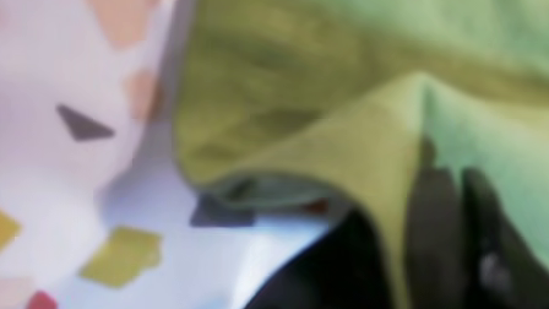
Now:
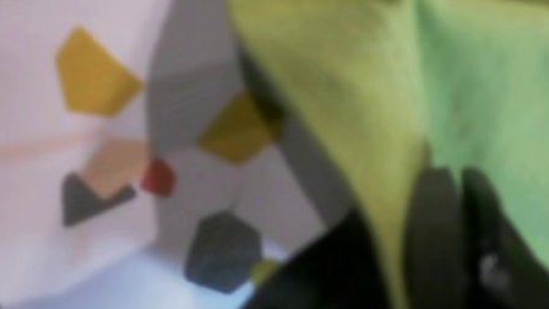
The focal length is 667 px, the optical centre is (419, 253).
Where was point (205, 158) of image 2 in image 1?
[85, 286]
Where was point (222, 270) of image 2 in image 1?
out of view
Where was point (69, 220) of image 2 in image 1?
out of view
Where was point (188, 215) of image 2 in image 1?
out of view
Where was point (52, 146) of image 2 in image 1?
out of view
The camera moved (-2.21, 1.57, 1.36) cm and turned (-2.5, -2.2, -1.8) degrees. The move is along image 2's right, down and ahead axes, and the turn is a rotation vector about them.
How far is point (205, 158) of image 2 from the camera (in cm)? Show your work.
Same point in image 1: (85, 286)
Lens distortion: small
Without the rotation = (85, 286) rotated by (2.5, 2.2, 1.8) degrees = (116, 247)
Shift in x = 116 - 205 = -89 px
Pixels from centre = 116 - 419 = -303 px
Depth = (focal length × move right - pixels from centre × move ahead) / shift = (667 × (-2.21) - (-303) × 1.36) / (-89) = (-1474.07 - (-412.08)) / (-89) = -1061.99 / (-89) = 11.9 cm
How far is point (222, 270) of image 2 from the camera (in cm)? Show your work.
Same point in image 1: out of view, so can't triangulate
Estimated depth ≈ 12.3 cm
